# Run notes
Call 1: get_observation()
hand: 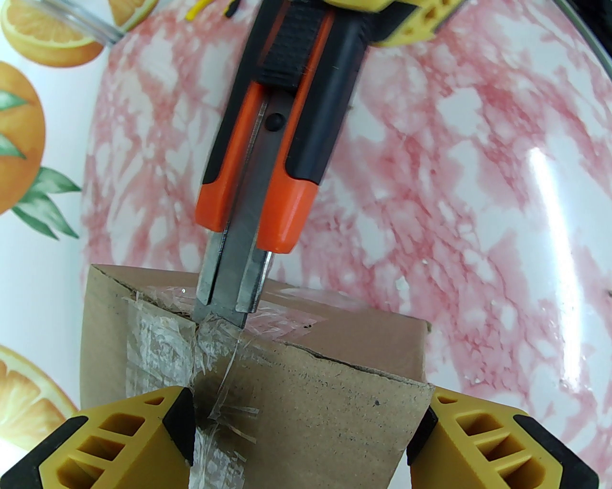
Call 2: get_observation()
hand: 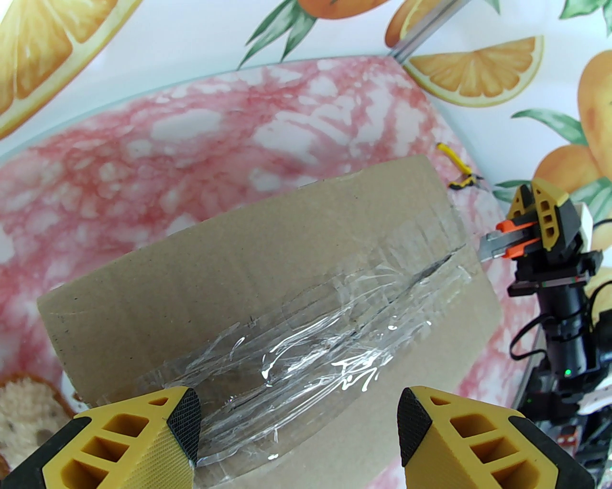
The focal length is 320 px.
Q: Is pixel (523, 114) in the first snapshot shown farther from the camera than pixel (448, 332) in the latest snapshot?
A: Yes
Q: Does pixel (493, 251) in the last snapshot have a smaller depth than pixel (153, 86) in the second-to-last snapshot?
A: Yes
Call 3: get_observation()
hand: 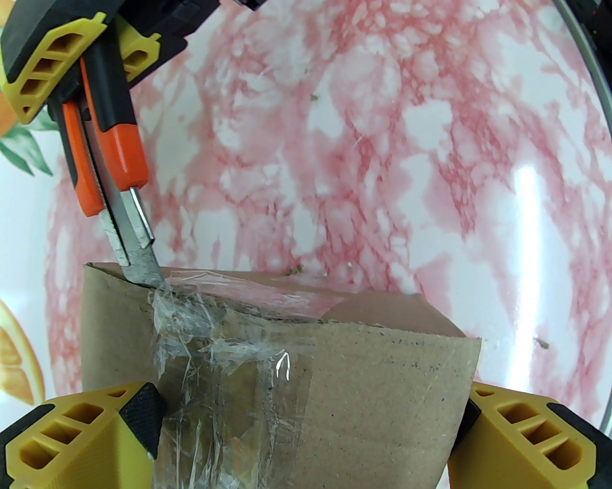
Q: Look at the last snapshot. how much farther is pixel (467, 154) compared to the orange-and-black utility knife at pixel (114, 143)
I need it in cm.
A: About 13 cm
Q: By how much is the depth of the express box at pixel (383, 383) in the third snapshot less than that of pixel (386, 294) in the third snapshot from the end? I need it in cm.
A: 16 cm
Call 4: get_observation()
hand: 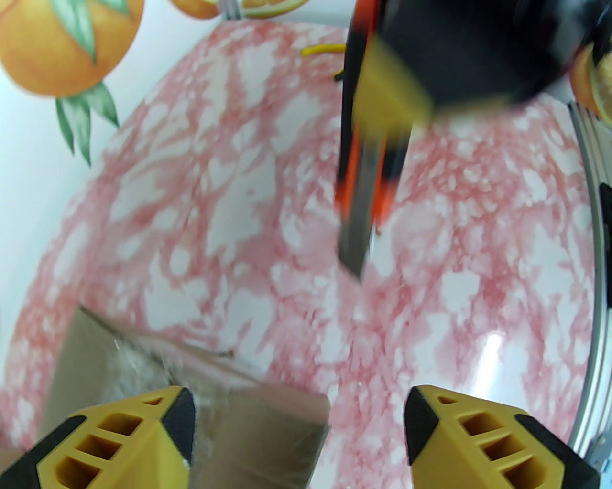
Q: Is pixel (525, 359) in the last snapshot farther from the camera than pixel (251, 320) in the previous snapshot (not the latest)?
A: Yes
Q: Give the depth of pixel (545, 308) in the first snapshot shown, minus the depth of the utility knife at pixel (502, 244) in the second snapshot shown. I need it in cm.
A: -3 cm
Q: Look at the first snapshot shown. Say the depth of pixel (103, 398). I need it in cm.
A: About 10 cm
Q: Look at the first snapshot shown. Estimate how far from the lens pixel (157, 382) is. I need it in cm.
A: About 9 cm
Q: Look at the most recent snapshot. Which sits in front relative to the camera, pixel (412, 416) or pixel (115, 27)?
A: Pixel (412, 416)
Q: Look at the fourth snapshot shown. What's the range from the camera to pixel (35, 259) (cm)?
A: About 34 cm
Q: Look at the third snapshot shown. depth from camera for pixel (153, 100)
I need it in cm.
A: About 31 cm
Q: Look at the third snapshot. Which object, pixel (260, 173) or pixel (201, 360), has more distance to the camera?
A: Pixel (260, 173)
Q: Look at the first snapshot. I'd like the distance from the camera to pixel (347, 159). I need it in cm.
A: About 25 cm
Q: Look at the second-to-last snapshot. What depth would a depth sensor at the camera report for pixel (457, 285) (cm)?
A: About 21 cm
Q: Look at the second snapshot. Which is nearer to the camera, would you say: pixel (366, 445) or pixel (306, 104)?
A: Pixel (366, 445)
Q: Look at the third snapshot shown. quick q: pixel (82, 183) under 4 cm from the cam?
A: No
